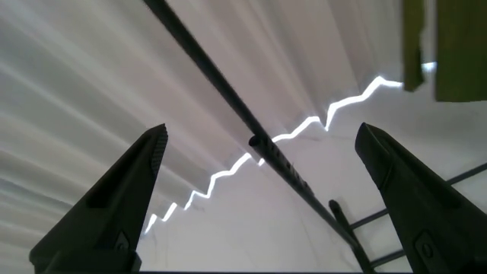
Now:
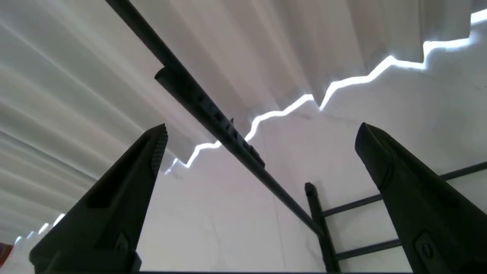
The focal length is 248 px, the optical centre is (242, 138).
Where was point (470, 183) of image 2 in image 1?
[471, 183]
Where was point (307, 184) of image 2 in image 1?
[330, 202]
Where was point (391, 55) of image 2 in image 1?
[379, 75]
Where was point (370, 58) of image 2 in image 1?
[363, 81]
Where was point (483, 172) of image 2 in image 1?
[479, 173]
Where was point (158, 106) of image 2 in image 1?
[177, 144]
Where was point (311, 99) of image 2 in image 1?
[316, 120]
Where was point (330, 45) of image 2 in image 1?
[329, 74]
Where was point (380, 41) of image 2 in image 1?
[371, 67]
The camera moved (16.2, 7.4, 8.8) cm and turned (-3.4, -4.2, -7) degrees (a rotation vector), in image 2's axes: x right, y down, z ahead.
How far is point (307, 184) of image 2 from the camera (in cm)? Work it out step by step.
In image 1: (330, 202)
Lens distortion: small
Corrected for the turn = (330, 202) rotated by (3.4, 4.2, 7) degrees = (342, 200)
Shift in x = 342 - 307 = 35 px
Pixels from centre = 342 - 242 = 100 px
Depth = (focal length * move right - pixels from centre * move ahead) / shift = (248 * 16.2 - 100 * 8.8) / 35 = (4017.6 - 880) / 35 = 3137.6 / 35 = 89.6 cm
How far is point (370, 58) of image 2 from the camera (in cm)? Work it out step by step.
In image 1: (363, 81)
Lens distortion: small
Corrected for the turn = (363, 81) rotated by (3.4, 4.2, 7) degrees = (396, 80)
Shift in x = 396 - 370 = 26 px
Pixels from centre = 396 - 242 = 154 px
Depth = (focal length * move right - pixels from centre * move ahead) / shift = (248 * 16.2 - 154 * 8.8) / 26 = (4017.6 - 1355.2) / 26 = 2662.4 / 26 = 102.4 cm
